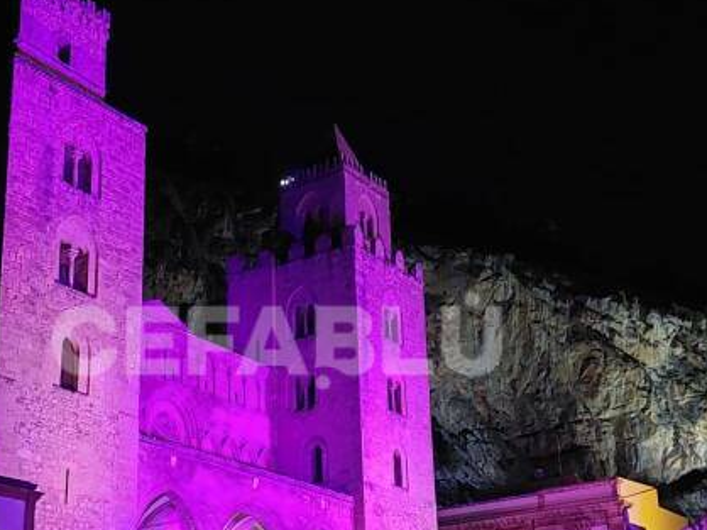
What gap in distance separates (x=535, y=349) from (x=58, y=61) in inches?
1125

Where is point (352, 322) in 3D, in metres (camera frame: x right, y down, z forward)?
(-0.06, 2.48, 48.61)

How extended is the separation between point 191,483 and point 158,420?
8468 millimetres

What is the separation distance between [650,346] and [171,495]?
91.6ft

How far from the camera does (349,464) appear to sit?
4634 centimetres

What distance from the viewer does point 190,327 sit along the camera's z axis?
174 feet

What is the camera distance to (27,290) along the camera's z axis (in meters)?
31.3

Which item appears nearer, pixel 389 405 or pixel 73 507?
pixel 73 507

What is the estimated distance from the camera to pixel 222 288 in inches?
2149

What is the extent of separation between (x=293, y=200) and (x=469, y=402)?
13.3m

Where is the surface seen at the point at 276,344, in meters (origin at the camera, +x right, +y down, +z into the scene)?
(-3.47, 3.59, 50.82)

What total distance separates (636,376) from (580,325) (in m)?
3.55

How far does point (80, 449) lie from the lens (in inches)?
1224

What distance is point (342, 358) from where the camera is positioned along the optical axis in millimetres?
48700

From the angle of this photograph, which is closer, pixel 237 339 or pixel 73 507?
pixel 73 507

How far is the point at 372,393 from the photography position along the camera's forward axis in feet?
158

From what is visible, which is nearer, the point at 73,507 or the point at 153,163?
the point at 73,507

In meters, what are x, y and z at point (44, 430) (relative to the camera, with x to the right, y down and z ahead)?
(-8.39, 4.50, 30.23)

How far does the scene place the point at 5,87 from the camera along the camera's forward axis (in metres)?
33.0

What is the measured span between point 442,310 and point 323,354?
9.53m

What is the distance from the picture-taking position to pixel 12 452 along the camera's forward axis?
95.5 feet
